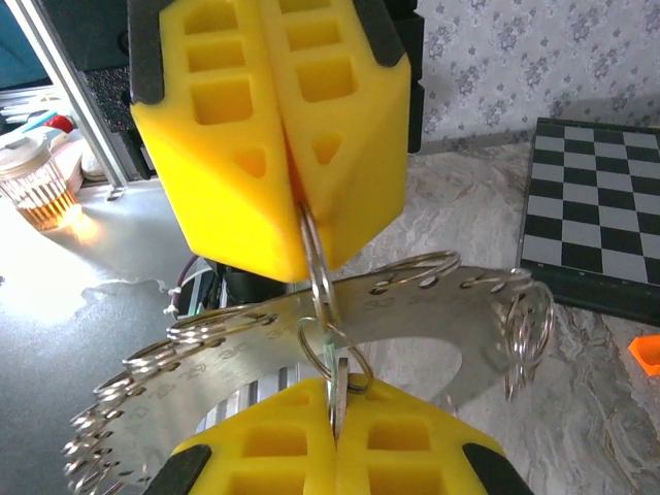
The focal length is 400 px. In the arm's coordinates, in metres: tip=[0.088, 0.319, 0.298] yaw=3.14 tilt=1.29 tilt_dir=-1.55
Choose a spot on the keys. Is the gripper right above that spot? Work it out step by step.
Keys: pixel (337, 380)
Going straight down, the gripper lands at: (335, 400)
Gap right in the image ≈ 0.002 m
Gap up in the image ≈ -0.005 m (measured parallel to the ground, though from here the point appears above the landing spot)
Image right, in the arm's axes = (cos(yaw), sin(yaw)) = (cos(3.14), sin(3.14)) = (-1.000, 0.002)
Image up, in the arm's axes = (-sin(yaw), cos(yaw)) = (-0.002, -1.000)
Move = gap right × image right + gap up × image up = 0.002 × (-1.000, 0.002) + (-0.005) × (-0.002, -1.000) = (-0.002, 0.005) m
Goal = tip + move = (0.088, 0.319) + (-0.002, 0.005) = (0.086, 0.324) m
Length of the move = √((-0.002)² + 0.005²) = 0.005 m
Lined up (within 0.02 m)? 0.005 < 0.02, so yes
